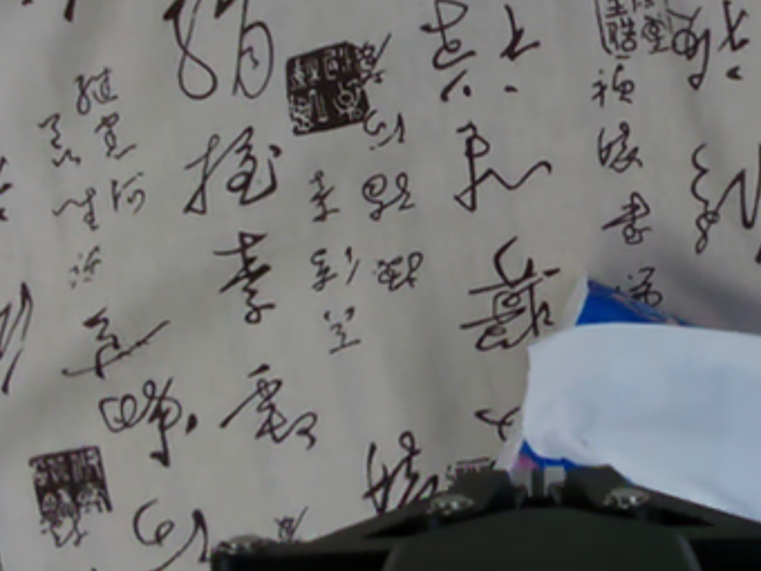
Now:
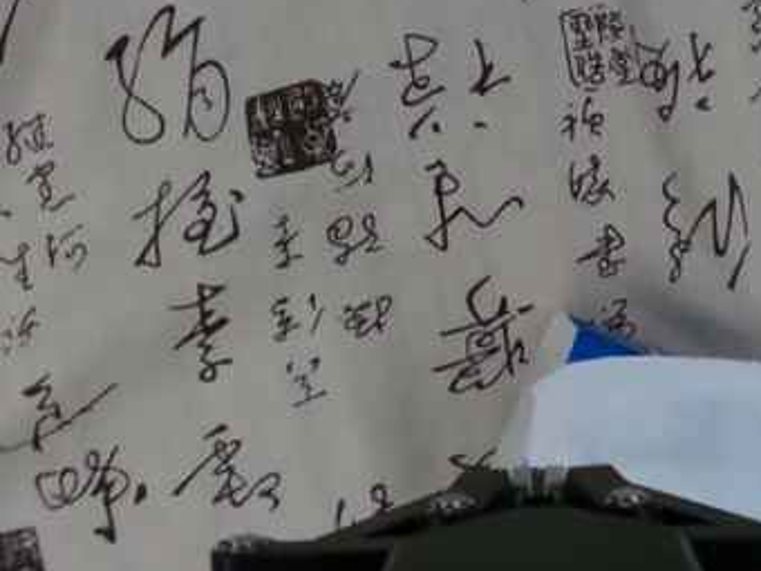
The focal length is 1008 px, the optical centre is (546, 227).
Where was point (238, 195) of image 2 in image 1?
[276, 150]
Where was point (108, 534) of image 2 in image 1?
[162, 458]
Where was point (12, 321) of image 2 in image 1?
[79, 258]
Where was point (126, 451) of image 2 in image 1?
[179, 383]
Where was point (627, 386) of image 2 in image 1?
[631, 352]
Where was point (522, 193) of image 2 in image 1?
[550, 158]
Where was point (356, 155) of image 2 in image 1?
[388, 116]
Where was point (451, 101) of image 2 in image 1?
[481, 65]
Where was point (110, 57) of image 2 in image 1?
[168, 17]
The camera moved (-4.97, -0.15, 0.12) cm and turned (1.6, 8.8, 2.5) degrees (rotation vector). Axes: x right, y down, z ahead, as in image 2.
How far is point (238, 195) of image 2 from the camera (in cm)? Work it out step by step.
In image 1: (276, 150)
Lens distortion: small
Corrected for the turn = (276, 150) rotated by (-1.6, -8.8, -2.5) degrees = (99, 191)
Parallax in x = 99 - 238 = -139 px
Pixels from centre = 99 - 546 = -447 px
Depth = (focal length * move right - pixels from centre * move ahead) / parallax = (1008 * (-4.97) - (-447) * 0.12) / (-139) = (-5009.76 - (-53.64)) / (-139) = -4956.12 / (-139) = 35.7 cm
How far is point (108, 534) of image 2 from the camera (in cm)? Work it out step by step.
In image 1: (162, 458)
Lens distortion: small
Corrected for the turn = (162, 458) rotated by (-1.6, -8.8, -2.5) degrees = (-19, 528)
Parallax in x = -19 - 108 = -127 px
Pixels from centre = -19 - 546 = -565 px
Depth = (focal length * move right - pixels from centre * move ahead) / parallax = (1008 * (-4.97) - (-565) * 0.12) / (-127) = (-5009.76 - (-67.8)) / (-127) = -4941.96 / (-127) = 38.9 cm
